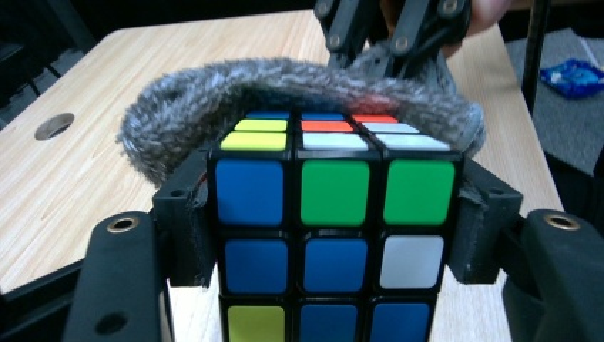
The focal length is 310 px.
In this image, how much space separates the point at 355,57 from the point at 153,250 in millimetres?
133

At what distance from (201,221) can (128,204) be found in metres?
0.238

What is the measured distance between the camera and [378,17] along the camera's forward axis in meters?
0.174

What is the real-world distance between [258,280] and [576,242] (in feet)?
0.228

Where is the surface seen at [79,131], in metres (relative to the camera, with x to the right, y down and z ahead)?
(-0.265, -0.047, 0.364)

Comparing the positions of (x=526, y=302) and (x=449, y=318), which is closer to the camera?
(x=526, y=302)

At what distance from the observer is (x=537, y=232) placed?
2.53 inches

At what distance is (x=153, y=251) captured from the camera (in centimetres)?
6.4

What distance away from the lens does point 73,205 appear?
0.286m

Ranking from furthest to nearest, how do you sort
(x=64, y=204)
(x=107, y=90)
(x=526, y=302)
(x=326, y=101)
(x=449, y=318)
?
(x=107, y=90) → (x=64, y=204) → (x=449, y=318) → (x=326, y=101) → (x=526, y=302)

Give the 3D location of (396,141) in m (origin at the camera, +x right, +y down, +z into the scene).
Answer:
(0.023, -0.007, 0.076)

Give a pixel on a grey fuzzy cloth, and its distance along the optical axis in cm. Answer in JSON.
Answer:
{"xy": [285, 81], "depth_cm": 10.9}

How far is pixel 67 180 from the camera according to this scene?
312 millimetres

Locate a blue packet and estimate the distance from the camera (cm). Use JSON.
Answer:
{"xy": [574, 76], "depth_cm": 111.8}

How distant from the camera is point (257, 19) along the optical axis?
468 millimetres

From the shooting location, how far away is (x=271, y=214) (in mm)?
74

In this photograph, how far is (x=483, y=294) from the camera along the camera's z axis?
7.01 inches

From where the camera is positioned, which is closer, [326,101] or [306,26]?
[326,101]
